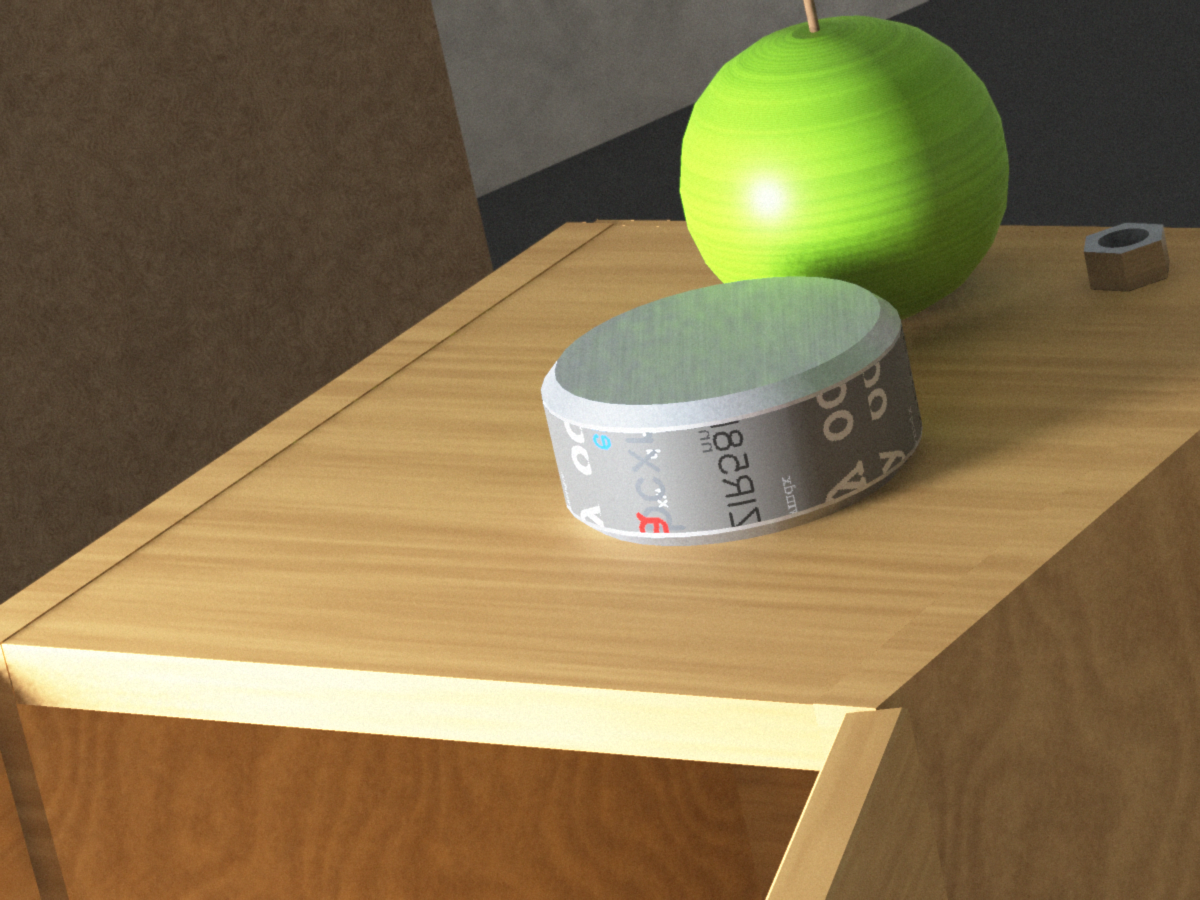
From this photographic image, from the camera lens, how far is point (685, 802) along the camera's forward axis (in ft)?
4.966

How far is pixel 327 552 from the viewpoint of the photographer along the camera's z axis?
1.292 meters

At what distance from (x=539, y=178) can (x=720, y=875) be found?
13.881 ft

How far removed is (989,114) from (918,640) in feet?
0.695

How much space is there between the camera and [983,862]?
3.862ft

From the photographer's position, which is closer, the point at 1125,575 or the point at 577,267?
the point at 1125,575

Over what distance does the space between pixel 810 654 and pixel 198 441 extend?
2822 millimetres

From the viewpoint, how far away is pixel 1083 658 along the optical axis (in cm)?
120.8

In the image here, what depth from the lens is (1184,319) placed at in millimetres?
1317

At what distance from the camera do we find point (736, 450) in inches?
48.52

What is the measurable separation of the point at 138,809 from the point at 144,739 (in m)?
0.017

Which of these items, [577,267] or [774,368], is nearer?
[774,368]

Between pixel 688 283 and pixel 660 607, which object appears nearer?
pixel 660 607

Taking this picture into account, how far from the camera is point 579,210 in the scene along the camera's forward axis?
561.0 cm

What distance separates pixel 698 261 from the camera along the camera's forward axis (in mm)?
1433

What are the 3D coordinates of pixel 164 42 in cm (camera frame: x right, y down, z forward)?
(-30.9, -28.9, 389.3)

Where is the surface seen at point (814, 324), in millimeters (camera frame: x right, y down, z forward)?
(49, -29, 1263)
